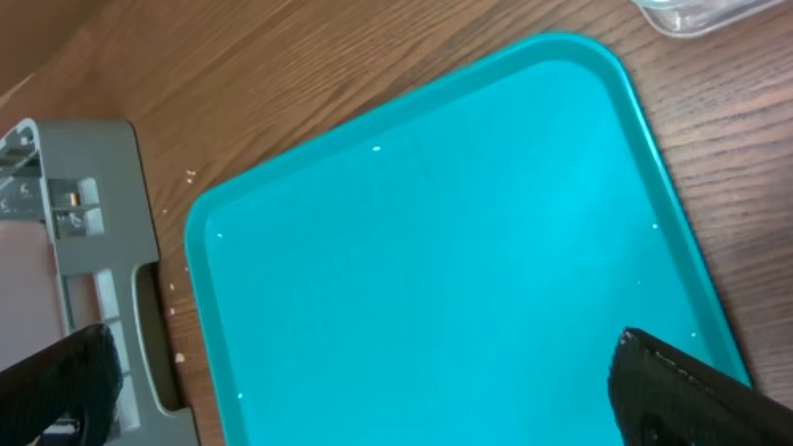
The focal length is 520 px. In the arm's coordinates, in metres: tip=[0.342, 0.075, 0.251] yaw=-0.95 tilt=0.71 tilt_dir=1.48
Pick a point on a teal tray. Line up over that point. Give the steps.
Teal tray: at (432, 260)
Going straight down, the gripper lands at: (596, 229)
Error right in the image ≈ -0.110 m
Error up in the image ≈ -0.030 m
Image right, in the arm's axes = (cos(yaw), sin(yaw)) = (cos(-0.95), sin(-0.95)) = (0.582, -0.813)
Image up, in the arm's axes = (-sin(yaw), cos(yaw)) = (0.813, 0.582)
Move = error right × image right + error up × image up = -0.110 × (0.582, -0.813) + (-0.030) × (0.813, 0.582) = (-0.088, 0.072) m
Target = tip + move = (0.342, 0.075) + (-0.088, 0.072) = (0.254, 0.147) m
Distance to move = √((-0.088)² + 0.072²) = 0.114 m
Already lined up (within 0.02 m)? 0.114 ≥ 0.02, so no
